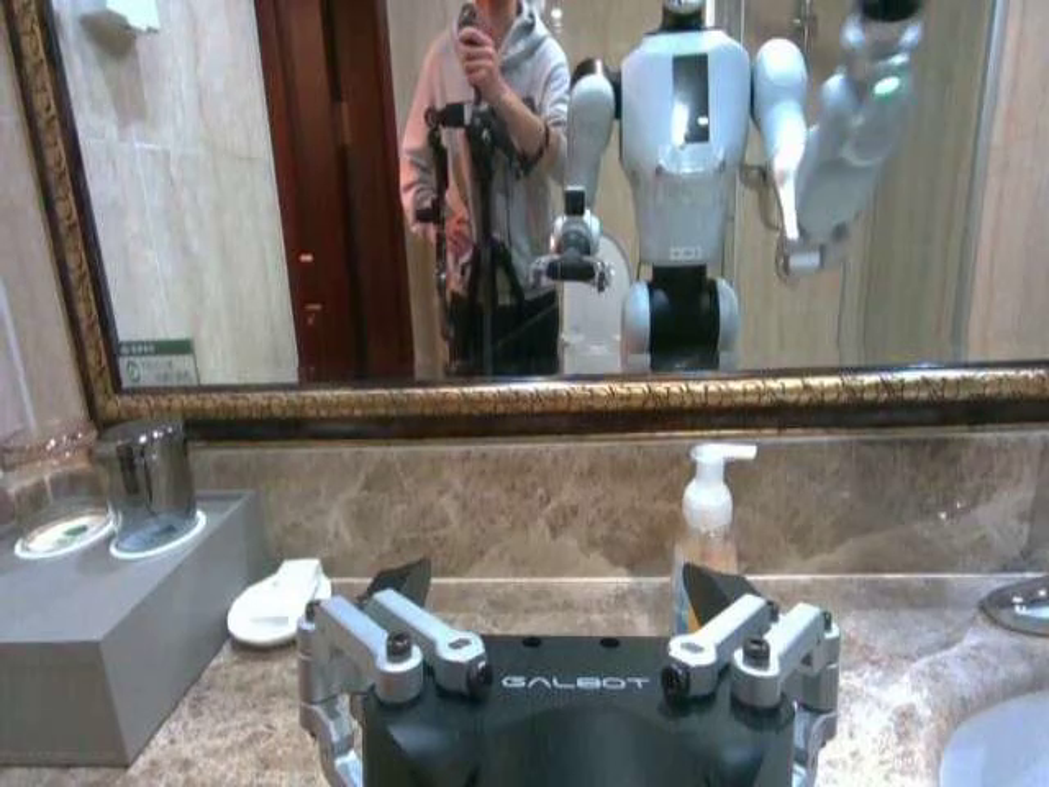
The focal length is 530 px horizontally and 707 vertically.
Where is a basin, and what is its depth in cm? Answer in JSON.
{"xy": [995, 750], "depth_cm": 31.6}
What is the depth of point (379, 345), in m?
1.445
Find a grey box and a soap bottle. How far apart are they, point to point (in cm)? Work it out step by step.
Grey box: pixel (107, 638), depth ~ 31.0 cm
Soap bottle: pixel (705, 541), depth ~ 34.5 cm
Offset in the image plane ~ 36.6 cm
Depth offset = 34.5 - 31.0 = 3.5 cm
Straight-line distance = sqrt(offset in the image plane**2 + depth offset**2) = sqrt(36.6**2 + 3.5**2) = 36.8 cm
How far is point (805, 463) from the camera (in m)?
0.415
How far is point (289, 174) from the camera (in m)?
1.288
